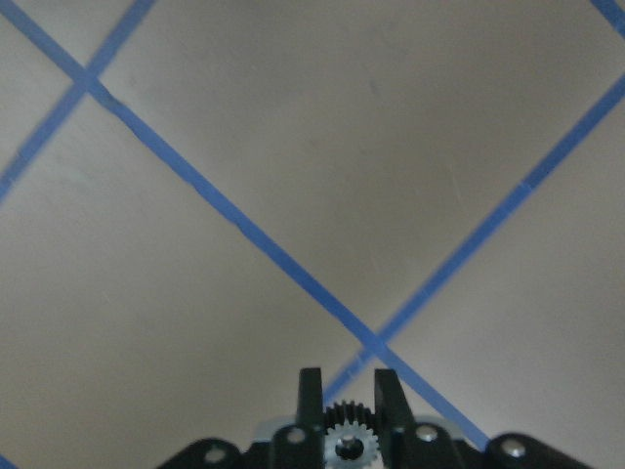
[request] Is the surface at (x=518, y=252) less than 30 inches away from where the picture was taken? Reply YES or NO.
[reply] YES
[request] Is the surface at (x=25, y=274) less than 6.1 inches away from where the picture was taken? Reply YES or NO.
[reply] NO
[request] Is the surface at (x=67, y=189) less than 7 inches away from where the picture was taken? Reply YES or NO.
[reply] NO
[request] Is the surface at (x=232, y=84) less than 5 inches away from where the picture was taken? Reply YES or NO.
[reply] NO
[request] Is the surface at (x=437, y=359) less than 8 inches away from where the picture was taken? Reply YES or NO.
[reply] NO
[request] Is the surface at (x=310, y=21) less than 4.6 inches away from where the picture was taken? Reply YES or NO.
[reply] NO
